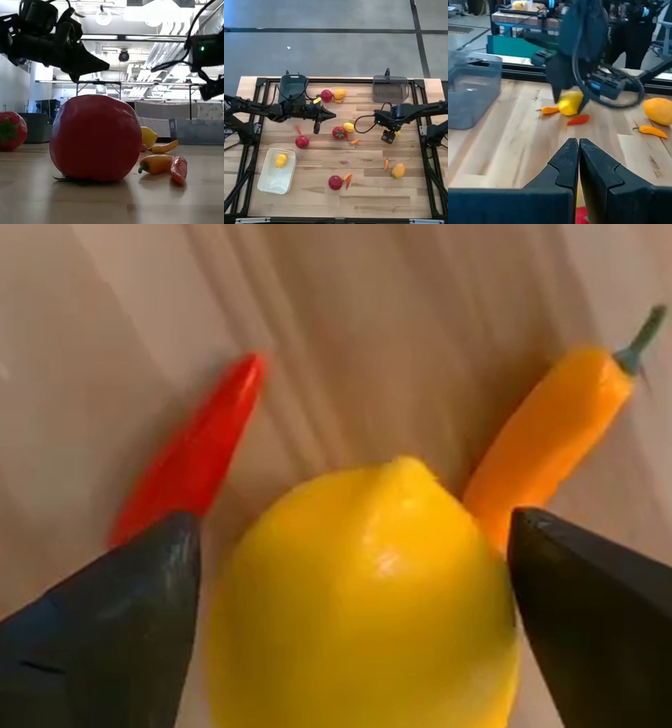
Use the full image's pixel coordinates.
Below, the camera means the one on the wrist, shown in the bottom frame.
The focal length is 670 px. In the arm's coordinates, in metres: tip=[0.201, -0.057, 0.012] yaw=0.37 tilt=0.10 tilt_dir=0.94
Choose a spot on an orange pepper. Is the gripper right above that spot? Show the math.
Orange pepper: at (553, 432)
Going straight down, the gripper lands at: (369, 537)
Offset right in the image ≈ 0.036 m
Offset up in the image ≈ 0.013 m
Image right, in the arm's axes = (cos(yaw), sin(yaw)) = (cos(0.37), sin(0.37)) = (0.932, 0.362)
Image up, in the arm's axes = (-sin(yaw), cos(yaw)) = (-0.362, 0.932)
Move = offset right * image right + offset up * image up = 0.036 * (0.932, 0.362) + 0.013 * (-0.362, 0.932) = (0.029, 0.025) m
Target = tip + move = (0.201, -0.057) + (0.029, 0.025) = (0.230, -0.032) m
Distance to move = sqrt(0.029^2 + 0.025^2) = 0.038 m
Lined up (within 0.02 m)? 0.038 >= 0.02, so no
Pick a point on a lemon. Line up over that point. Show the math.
Lemon: at (359, 617)
Going straight down, the gripper lands at: (369, 537)
Offset right in the image ≈ -0.003 m
Offset up in the image ≈ -0.003 m
Image right, in the arm's axes = (cos(yaw), sin(yaw)) = (cos(0.37), sin(0.37)) = (0.932, 0.362)
Image up, in the arm's axes = (-sin(yaw), cos(yaw)) = (-0.362, 0.932)
Move = offset right * image right + offset up * image up = -0.003 * (0.932, 0.362) + (-0.003) * (-0.362, 0.932) = (-0.002, -0.004) m
Target = tip + move = (0.201, -0.057) + (-0.002, -0.004) = (0.199, -0.061) m
Distance to move = sqrt((-0.002)^2 + (-0.004)^2) = 0.004 m
Already lined up (within 0.02 m)? 0.004 < 0.02, so yes
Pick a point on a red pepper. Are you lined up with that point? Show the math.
Red pepper: at (190, 453)
Going straight down, the gripper lands at: (369, 537)
Offset right in the image ≈ -0.029 m
Offset up in the image ≈ 0.010 m
Image right, in the arm's axes = (cos(yaw), sin(yaw)) = (cos(0.37), sin(0.37)) = (0.932, 0.362)
Image up, in the arm's axes = (-sin(yaw), cos(yaw)) = (-0.362, 0.932)
Move = offset right * image right + offset up * image up = -0.029 * (0.932, 0.362) + 0.010 * (-0.362, 0.932) = (-0.031, -0.001) m
Target = tip + move = (0.201, -0.057) + (-0.031, -0.001) = (0.170, -0.058) m
Distance to move = sqrt((-0.031)^2 + (-0.001)^2) = 0.031 m
Lined up (within 0.02 m)? 0.031 >= 0.02, so no
